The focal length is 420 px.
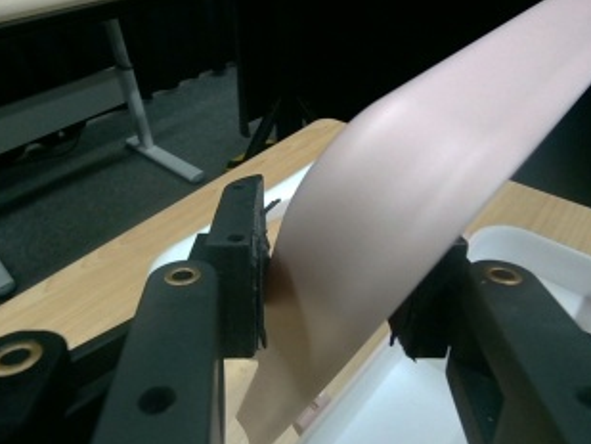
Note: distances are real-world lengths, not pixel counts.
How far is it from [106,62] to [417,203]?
227.0cm

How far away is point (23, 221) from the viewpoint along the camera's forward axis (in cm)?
154.0

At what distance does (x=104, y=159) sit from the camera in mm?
1857

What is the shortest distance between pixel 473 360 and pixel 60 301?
16.68 inches

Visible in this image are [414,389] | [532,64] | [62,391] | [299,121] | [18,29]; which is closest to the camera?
[62,391]

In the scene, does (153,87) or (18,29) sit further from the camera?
(153,87)

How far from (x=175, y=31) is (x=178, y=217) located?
2051 mm

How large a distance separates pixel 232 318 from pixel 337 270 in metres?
0.024

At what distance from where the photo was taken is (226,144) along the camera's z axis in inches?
75.94

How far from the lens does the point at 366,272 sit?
73mm

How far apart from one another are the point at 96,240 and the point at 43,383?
1.546m

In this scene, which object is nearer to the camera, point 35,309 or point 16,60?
point 35,309

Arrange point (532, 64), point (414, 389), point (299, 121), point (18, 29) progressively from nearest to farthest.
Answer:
1. point (532, 64)
2. point (414, 389)
3. point (18, 29)
4. point (299, 121)

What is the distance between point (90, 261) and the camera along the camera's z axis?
0.447 meters

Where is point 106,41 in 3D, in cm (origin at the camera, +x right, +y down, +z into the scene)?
(-90.3, -86.1, 195.3)

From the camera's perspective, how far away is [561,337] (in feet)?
0.201

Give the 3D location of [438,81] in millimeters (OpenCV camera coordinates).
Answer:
(27, -27, 79)

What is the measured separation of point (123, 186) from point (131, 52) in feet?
2.692

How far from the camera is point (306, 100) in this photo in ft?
5.007

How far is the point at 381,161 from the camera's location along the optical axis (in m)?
0.073

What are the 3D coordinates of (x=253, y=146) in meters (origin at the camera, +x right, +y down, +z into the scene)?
(-0.162, -0.288, 1.585)

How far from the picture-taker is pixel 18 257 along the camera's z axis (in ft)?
4.575

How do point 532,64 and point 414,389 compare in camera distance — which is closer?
point 532,64
